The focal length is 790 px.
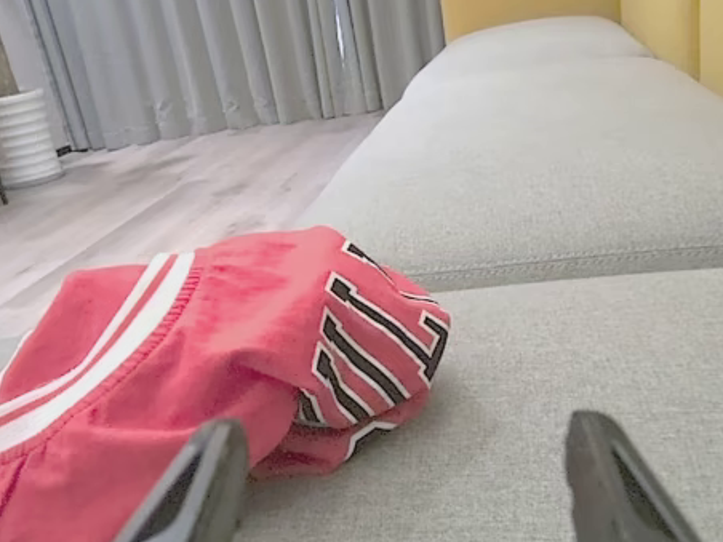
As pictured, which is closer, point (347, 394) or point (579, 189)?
point (347, 394)

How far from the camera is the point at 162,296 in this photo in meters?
0.29

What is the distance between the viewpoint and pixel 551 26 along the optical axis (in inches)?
92.86

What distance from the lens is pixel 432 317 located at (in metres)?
0.32

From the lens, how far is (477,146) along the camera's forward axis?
2.933 ft

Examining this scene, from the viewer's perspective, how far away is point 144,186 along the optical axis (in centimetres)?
298.9

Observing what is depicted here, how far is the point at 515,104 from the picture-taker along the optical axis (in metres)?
1.13

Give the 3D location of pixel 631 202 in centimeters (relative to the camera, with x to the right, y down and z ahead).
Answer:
(22.8, -5.8, 67.0)

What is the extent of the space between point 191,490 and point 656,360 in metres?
0.29

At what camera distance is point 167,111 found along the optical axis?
159.83 inches

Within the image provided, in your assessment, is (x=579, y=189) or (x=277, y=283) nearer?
(x=277, y=283)

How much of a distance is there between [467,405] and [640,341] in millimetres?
97

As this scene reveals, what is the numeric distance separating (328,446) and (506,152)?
59.7 cm

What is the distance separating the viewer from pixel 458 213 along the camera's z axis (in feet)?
2.33

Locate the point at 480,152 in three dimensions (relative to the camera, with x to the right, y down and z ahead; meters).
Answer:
(0.128, -0.125, 0.860)

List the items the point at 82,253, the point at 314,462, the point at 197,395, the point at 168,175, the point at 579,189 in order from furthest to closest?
1. the point at 168,175
2. the point at 82,253
3. the point at 579,189
4. the point at 314,462
5. the point at 197,395

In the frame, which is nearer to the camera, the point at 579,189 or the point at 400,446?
the point at 400,446

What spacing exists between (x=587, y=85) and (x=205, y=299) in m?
1.06

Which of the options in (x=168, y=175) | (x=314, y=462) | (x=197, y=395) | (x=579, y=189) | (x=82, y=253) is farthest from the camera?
(x=168, y=175)

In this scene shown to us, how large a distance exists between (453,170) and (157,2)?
11.272ft

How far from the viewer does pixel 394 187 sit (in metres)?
0.81

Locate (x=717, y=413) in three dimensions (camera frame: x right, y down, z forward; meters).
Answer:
(0.139, 0.055, 0.298)

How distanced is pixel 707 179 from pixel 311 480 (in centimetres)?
52.1
